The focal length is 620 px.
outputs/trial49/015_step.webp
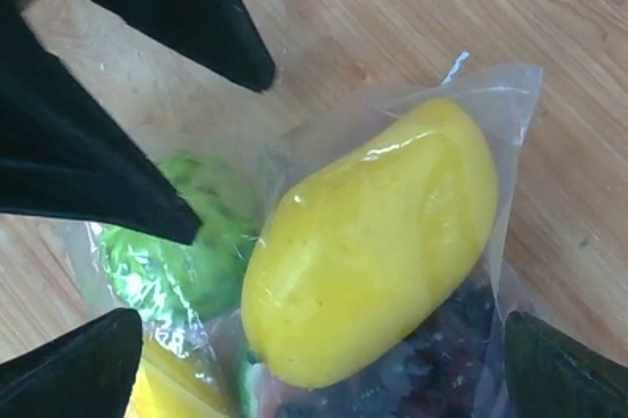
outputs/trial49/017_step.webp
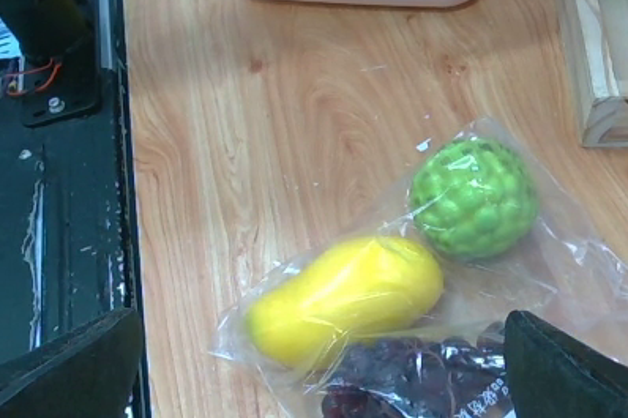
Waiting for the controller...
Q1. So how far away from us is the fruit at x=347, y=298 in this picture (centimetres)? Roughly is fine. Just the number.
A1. 35

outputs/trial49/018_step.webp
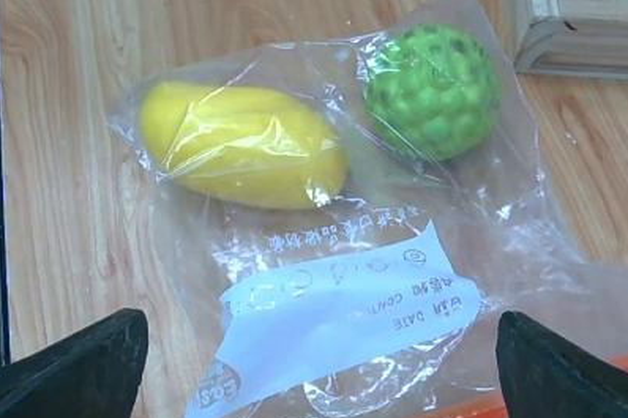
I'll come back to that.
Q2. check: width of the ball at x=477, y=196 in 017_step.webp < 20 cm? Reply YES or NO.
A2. YES.

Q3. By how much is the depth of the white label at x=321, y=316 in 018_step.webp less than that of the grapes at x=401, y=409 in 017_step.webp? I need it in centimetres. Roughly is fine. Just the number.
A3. 5

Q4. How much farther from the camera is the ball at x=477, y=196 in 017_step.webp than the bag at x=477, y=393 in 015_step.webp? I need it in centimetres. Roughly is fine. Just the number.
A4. 14

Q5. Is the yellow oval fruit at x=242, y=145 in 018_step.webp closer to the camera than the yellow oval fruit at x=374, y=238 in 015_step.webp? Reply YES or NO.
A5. NO.

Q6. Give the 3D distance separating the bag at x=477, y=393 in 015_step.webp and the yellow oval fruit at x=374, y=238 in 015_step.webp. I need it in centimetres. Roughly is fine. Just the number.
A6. 6

